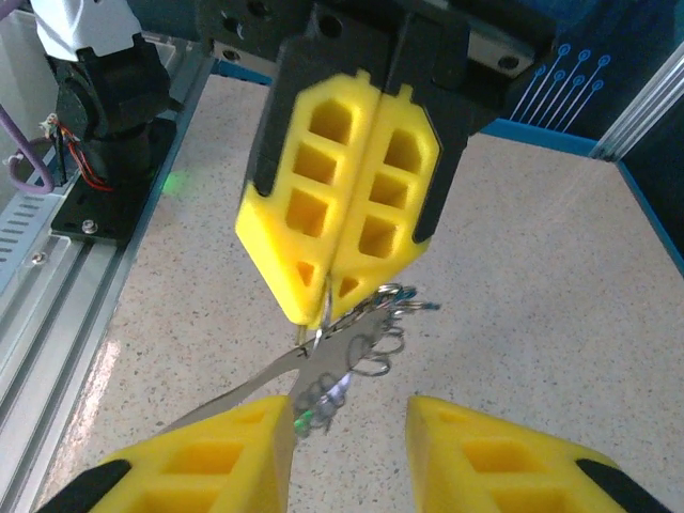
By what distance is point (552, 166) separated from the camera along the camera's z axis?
0.688 metres

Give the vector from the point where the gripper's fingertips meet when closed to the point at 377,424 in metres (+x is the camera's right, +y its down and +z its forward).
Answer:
(0.028, 0.107, 0.268)

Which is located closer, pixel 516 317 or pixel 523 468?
pixel 523 468

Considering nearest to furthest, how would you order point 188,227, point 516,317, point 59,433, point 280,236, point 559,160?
point 280,236
point 59,433
point 188,227
point 516,317
point 559,160

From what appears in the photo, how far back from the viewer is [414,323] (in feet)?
1.425

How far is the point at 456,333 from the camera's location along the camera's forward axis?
438 millimetres

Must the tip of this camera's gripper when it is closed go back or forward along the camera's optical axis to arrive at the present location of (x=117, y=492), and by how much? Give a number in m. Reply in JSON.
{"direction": "back", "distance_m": 0.036}

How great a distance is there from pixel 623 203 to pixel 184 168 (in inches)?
26.23

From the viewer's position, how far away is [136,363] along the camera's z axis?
34.5 centimetres

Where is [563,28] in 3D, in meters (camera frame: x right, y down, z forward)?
(0.342, -0.361, 0.643)

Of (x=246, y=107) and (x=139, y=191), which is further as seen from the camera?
(x=246, y=107)

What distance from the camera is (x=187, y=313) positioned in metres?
0.382

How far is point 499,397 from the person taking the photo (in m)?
0.405

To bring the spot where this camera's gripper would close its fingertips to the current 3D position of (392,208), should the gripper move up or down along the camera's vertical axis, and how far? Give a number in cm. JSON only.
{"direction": "up", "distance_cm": 4.8}

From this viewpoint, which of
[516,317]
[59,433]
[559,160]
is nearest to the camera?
[59,433]

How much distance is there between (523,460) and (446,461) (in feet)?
0.048

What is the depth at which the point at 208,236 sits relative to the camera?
17.34 inches

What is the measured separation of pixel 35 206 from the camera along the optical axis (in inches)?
16.24

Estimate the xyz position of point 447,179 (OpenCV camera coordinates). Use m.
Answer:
(0.028, -0.022, 0.112)

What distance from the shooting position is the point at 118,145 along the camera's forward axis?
1.300 feet

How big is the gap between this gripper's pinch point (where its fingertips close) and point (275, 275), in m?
0.040

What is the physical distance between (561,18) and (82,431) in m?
0.793

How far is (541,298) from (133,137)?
480 mm

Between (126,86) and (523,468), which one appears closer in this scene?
(523,468)

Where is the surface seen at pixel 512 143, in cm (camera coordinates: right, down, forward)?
(28.5, -19.8, 70.3)

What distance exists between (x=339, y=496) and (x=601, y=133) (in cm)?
80.2

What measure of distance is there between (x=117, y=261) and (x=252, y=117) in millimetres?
286
